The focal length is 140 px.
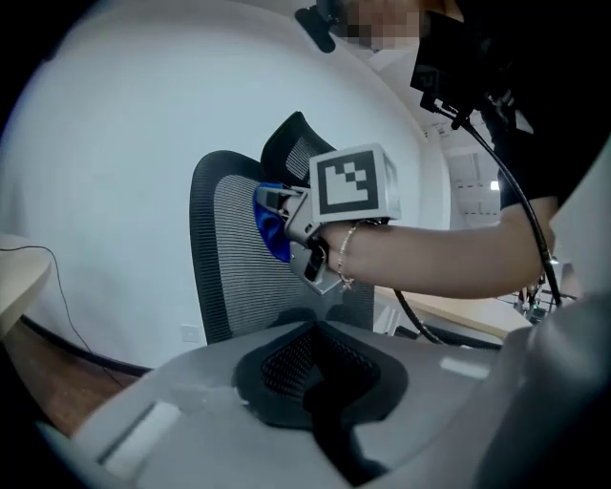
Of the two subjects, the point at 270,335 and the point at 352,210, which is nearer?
the point at 270,335

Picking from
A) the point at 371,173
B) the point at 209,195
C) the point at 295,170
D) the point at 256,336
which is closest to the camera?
the point at 256,336

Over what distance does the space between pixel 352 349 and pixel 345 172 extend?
133 mm

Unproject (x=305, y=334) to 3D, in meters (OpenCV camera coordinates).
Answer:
(-0.002, 0.060, 0.089)

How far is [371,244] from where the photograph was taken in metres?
0.13

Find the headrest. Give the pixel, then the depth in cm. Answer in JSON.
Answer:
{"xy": [289, 145], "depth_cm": 24.3}

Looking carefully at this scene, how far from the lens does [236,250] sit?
214 mm

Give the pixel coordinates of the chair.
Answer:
[228, 263]

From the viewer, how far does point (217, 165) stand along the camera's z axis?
0.19 metres

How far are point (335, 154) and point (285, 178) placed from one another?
162 mm

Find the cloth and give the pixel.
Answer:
(270, 227)

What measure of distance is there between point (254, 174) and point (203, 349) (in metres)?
0.26

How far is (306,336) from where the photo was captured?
3.57 inches

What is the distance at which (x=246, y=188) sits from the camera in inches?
8.76

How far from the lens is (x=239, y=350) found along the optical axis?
0.06 m

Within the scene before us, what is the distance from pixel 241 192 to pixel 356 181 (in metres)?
0.19

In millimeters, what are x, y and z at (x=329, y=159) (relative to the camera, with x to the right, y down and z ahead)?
(20, -80, 121)

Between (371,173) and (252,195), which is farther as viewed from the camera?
(252,195)

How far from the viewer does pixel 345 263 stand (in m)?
0.15

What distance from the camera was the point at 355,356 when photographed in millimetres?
65
